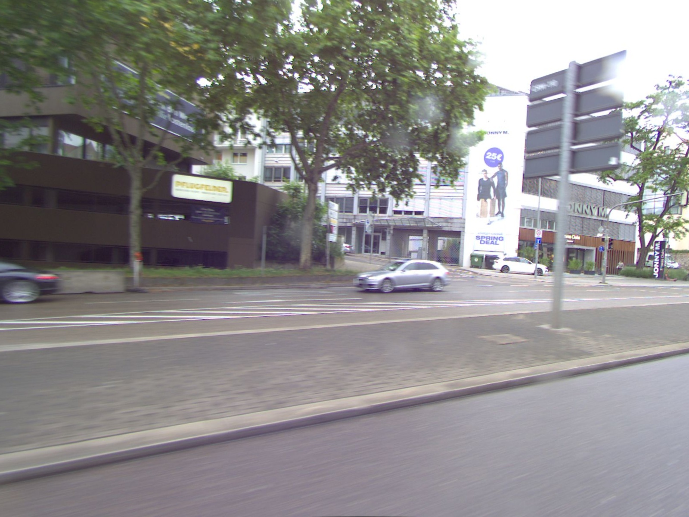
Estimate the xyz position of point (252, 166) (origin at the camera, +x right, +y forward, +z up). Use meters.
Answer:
(-10.54, 49.75, 10.20)

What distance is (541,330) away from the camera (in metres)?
7.85

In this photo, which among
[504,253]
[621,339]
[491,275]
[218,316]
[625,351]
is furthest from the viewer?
[504,253]

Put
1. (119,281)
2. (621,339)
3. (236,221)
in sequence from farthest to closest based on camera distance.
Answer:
(236,221), (119,281), (621,339)

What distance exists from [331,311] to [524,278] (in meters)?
21.8

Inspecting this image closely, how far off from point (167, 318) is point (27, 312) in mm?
3400

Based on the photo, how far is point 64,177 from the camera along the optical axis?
885 inches

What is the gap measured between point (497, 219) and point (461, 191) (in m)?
4.57

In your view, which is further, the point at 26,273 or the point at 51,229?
the point at 51,229

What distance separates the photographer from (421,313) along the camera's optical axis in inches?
409

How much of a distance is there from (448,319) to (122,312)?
7.48 m

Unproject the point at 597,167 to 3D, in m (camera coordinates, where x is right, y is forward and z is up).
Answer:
(4.90, 7.96, 1.69)

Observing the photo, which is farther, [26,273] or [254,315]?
[26,273]

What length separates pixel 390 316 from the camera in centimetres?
975

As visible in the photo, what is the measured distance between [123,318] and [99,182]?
55.3 feet

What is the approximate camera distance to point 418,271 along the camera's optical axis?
19.4 m

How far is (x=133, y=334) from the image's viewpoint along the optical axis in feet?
23.5

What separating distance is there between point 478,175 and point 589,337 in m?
37.7

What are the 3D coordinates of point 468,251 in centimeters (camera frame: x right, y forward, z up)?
(1274, 4291, 72)

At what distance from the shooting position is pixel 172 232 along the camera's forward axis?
80.8 feet

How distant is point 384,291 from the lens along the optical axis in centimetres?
1776

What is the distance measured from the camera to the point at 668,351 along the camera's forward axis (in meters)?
7.06

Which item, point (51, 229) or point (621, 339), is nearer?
point (621, 339)
